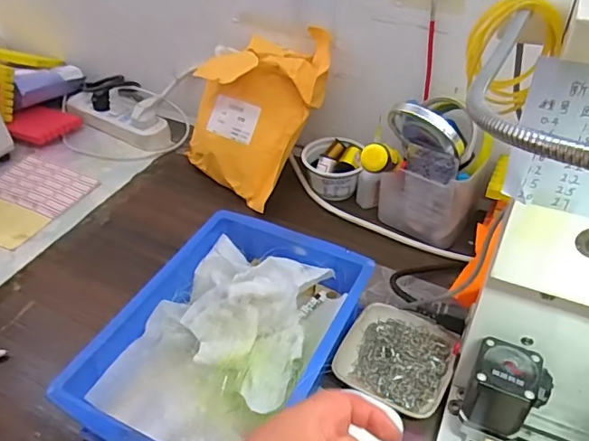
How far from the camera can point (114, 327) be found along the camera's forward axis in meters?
0.432

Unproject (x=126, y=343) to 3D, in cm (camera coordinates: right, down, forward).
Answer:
(-14.5, 10.7, 44.2)

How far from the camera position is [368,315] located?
0.495m

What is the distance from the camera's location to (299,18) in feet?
2.020

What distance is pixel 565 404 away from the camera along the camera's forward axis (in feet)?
1.265

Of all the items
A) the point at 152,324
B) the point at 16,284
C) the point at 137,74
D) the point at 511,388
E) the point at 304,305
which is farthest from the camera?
the point at 137,74

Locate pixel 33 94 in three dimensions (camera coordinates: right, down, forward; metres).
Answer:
(-0.407, -0.196, 0.798)

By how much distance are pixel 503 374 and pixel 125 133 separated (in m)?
0.636

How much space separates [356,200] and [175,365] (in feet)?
1.014

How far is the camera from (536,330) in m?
0.359

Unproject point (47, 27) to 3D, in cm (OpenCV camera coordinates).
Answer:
(-45.4, -35.5, 94.3)

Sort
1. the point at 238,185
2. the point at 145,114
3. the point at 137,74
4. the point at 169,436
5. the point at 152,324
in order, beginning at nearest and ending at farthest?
the point at 169,436
the point at 152,324
the point at 238,185
the point at 145,114
the point at 137,74

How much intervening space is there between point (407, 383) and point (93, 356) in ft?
0.866

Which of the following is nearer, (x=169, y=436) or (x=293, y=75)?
(x=169, y=436)

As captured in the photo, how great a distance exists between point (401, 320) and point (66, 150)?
55.7 cm

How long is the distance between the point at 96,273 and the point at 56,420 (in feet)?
0.617

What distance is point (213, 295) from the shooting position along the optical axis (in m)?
0.476

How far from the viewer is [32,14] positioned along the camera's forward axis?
0.928m

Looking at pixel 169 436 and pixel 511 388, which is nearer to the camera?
pixel 511 388

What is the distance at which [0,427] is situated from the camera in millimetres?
446

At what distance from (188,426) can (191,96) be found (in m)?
0.525

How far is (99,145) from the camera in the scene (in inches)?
30.47

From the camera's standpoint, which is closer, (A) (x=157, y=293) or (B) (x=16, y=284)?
(A) (x=157, y=293)
